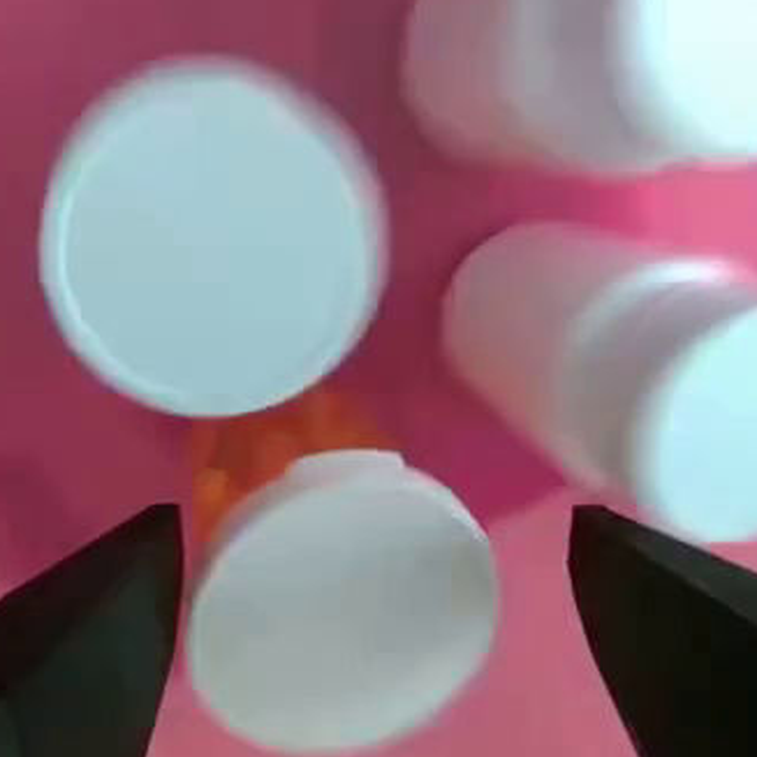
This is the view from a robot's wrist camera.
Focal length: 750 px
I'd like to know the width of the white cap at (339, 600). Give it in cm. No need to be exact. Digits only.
4
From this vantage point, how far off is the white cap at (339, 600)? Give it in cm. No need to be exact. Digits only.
10
